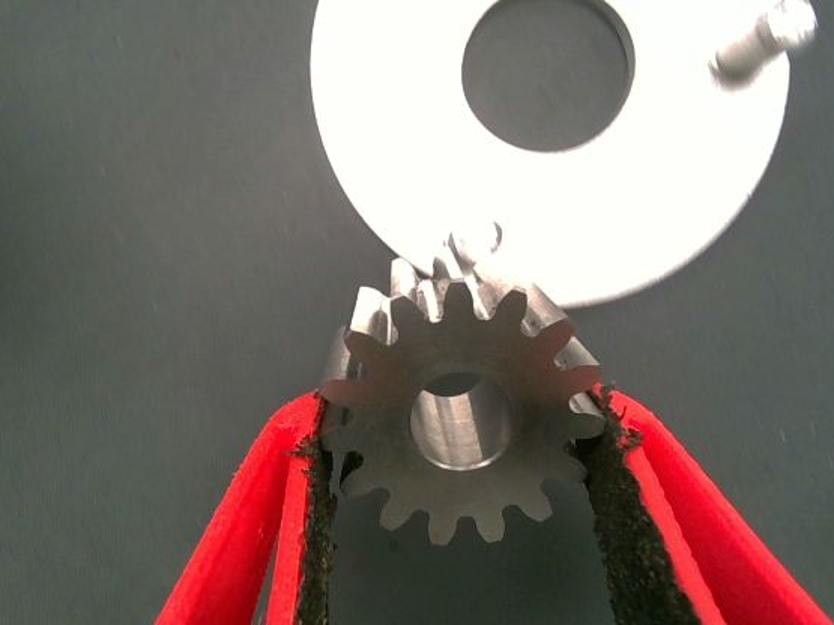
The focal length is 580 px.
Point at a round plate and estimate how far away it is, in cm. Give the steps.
Location: (601, 218)
Opposite edges: (314, 104), (783, 104)
Apparent size = 783 - 314 = 469 px
Actual size: about 13.5 cm
Depth = focal length * actual size / apparent size = 580 * 13.5 / 469 = 16.7 cm
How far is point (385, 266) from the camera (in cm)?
17.8
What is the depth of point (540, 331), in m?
0.079
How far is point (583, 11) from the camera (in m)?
0.172
